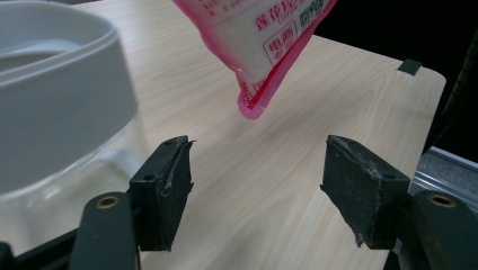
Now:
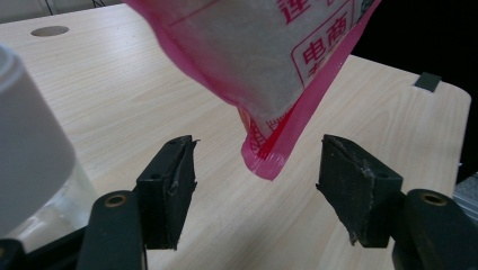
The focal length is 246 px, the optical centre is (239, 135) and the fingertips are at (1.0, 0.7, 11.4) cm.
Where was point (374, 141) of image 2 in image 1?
[360, 114]
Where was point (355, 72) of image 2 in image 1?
[347, 58]
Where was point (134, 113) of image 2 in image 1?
[151, 90]
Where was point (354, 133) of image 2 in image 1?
[343, 107]
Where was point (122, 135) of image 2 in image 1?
[143, 108]
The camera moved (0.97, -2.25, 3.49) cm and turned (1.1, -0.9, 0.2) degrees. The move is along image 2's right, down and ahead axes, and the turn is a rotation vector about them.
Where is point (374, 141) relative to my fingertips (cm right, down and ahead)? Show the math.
Same point in image 1: (360, 114)
Lens distortion: small
Without the rotation = (360, 114) rotated by (-1.1, 0.9, -0.2) degrees = (365, 118)
Shift in y = 118 - 141 = -23 px
Pixels from centre = 118 - 135 = -17 px
Depth = (focal length · move down - pixels from centre · move ahead) / shift = (246 · (-2.25) - (-17) · 3.49) / (-23) = (-553.5 - (-59.33)) / (-23) = -494.17 / (-23) = 21.5 cm
Right of the camera ≈ 12.0 cm
Down from the camera ≈ 0.5 cm
From the fingertips = (right, down, depth) - fingertips = (12.0, 0.5, 21.5) - (1.0, 0.7, 11.4) = (11.0, -0.2, 10.1) cm
Between the fingers? no
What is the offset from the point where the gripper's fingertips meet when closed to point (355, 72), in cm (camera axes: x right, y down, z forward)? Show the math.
Same point in image 1: (347, 58)
Lens distortion: small
Without the rotation = (347, 58) rotated by (-1.1, 0.9, -0.2) degrees = (351, 62)
Shift in y = 62 - 72 = -10 px
Pixels from centre = 62 - 135 = -73 px
Depth = (focal length · move down - pixels from centre · move ahead) / shift = (246 · (-2.25) - (-73) · 3.49) / (-10) = (-553.5 - (-254.77)) / (-10) = -298.73 / (-10) = 29.9 cm
Right of the camera ≈ 14.3 cm
Down from the camera ≈ -7.7 cm
From the fingertips = (right, down, depth) - fingertips = (14.3, -7.7, 29.9) - (1.0, 0.7, 11.4) = (13.3, -8.4, 18.5) cm
Between the fingers? no
